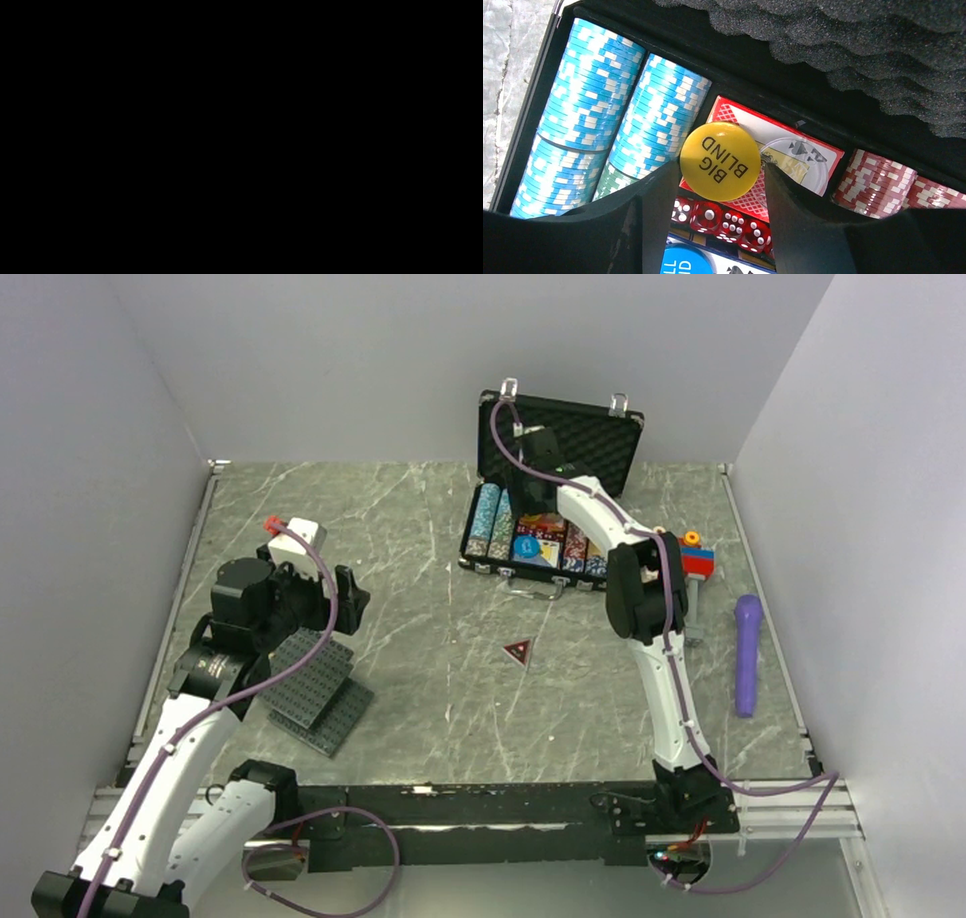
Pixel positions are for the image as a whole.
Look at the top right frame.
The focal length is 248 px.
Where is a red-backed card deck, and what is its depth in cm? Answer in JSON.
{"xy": [737, 114], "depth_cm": 15.6}
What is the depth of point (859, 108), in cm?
14.3
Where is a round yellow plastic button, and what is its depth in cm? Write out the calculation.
Pixel: (720, 162)
Opposite edges: (720, 122), (720, 201)
Span in the image = 201 - 122 = 79 px
Actual span: about 5.0 cm
Distance from the camera = focal length * actual span / span in the image = 248 * 5.0 / 79 = 15.7 cm
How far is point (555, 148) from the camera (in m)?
0.136
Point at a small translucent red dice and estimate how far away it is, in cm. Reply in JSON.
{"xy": [725, 219], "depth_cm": 16.9}
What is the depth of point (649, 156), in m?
0.139
